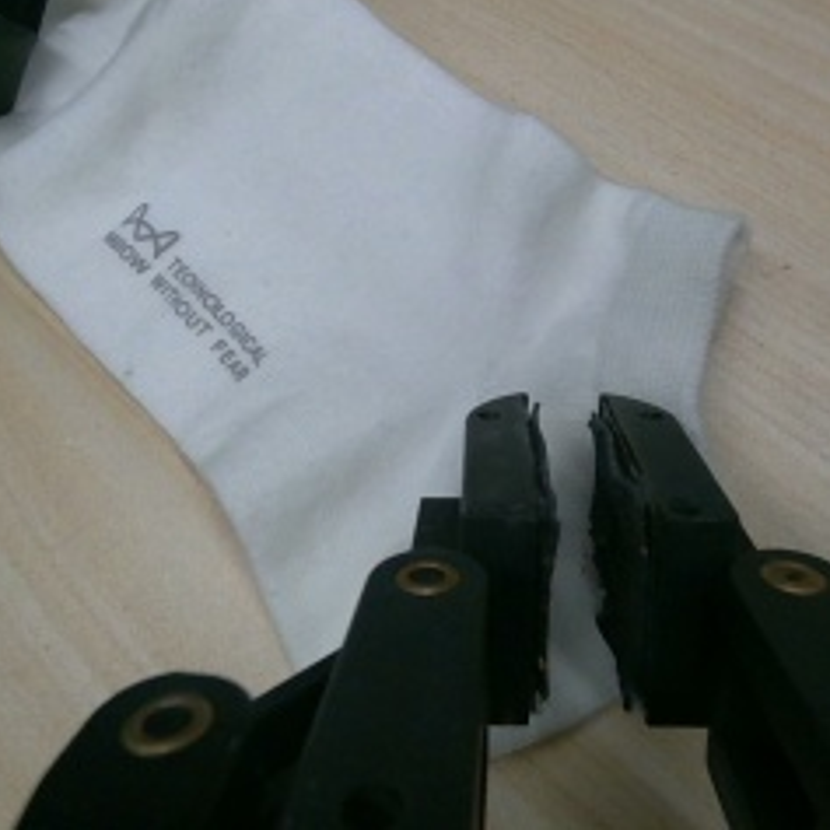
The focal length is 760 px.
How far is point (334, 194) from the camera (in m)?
0.141
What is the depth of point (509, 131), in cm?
13.6
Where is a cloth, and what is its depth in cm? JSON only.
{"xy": [341, 260], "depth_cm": 13.6}
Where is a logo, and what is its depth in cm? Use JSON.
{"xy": [145, 232], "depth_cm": 14.4}
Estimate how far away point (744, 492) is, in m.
0.113
